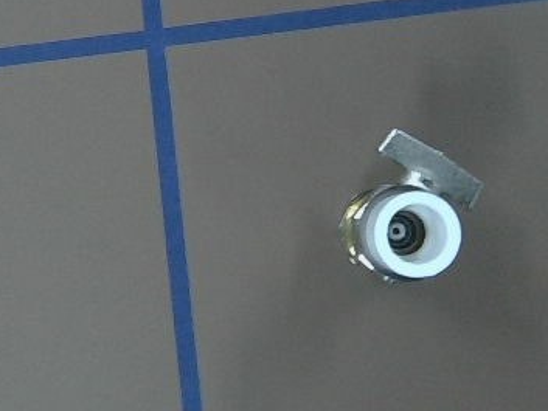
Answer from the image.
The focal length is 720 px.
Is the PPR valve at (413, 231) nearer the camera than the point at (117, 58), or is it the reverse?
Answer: PPR valve at (413, 231)
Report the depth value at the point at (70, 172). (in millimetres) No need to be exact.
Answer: 373
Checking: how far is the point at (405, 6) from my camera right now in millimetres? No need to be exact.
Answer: 382
